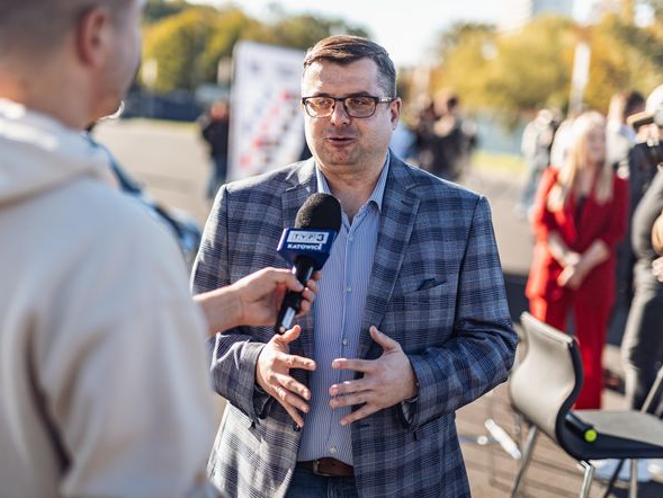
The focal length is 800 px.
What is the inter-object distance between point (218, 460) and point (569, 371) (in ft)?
5.18

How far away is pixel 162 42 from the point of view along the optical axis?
2919 inches

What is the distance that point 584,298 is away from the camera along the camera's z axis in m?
5.08

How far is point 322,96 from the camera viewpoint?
234 cm

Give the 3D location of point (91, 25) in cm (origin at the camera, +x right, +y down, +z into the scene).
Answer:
(-34, -32, 114)

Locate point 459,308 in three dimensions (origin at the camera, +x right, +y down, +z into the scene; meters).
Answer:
(0.37, 0.17, 2.28)

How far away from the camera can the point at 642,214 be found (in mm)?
4838

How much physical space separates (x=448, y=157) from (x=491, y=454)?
9.13m

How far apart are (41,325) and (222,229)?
1334 millimetres

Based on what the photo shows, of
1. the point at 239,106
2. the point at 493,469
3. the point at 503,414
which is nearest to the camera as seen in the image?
the point at 493,469

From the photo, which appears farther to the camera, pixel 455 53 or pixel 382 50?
pixel 455 53

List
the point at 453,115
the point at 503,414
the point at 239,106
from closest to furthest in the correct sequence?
the point at 503,414, the point at 239,106, the point at 453,115

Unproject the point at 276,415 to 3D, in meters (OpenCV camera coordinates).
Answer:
(-0.15, 0.46, 2.20)

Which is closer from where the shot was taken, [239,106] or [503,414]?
[503,414]

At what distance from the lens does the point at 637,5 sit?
14.3 meters

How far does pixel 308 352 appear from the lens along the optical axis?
222 centimetres

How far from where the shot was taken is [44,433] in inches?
43.6

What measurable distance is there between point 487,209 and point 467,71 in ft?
216

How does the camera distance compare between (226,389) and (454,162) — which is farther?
(454,162)

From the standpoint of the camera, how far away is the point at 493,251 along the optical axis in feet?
7.64

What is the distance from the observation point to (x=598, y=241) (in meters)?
5.03

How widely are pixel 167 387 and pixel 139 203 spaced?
0.96 ft

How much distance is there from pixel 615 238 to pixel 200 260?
345 centimetres
